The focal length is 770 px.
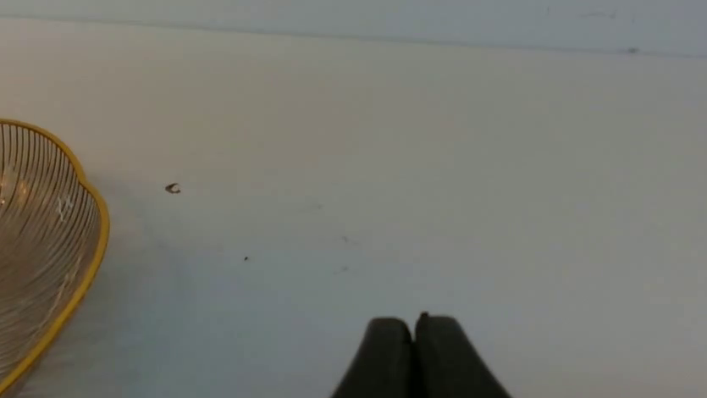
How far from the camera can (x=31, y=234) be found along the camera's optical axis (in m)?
0.386

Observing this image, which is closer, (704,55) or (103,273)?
(103,273)

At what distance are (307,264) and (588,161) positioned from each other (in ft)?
0.647

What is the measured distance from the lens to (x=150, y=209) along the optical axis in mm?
430

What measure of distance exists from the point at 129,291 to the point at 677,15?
0.455m

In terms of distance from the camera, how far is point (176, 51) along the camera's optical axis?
587 mm

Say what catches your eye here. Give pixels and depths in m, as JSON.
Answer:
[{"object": "white table", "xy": [508, 153], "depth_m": 0.482}]

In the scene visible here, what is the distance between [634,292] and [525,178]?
105mm

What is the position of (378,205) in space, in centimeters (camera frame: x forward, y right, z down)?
(43.7, 1.4, 0.4)

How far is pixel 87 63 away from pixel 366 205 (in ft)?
0.854

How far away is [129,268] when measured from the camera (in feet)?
1.287

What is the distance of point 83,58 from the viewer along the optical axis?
0.575 meters

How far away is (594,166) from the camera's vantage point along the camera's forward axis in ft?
1.545

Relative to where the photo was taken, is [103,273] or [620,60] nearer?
[103,273]

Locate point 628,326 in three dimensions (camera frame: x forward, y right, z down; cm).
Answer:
(36.3, 13.1, 6.1)

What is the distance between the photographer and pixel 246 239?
41.1 cm

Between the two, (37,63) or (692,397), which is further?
(37,63)

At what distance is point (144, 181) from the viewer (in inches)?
17.79
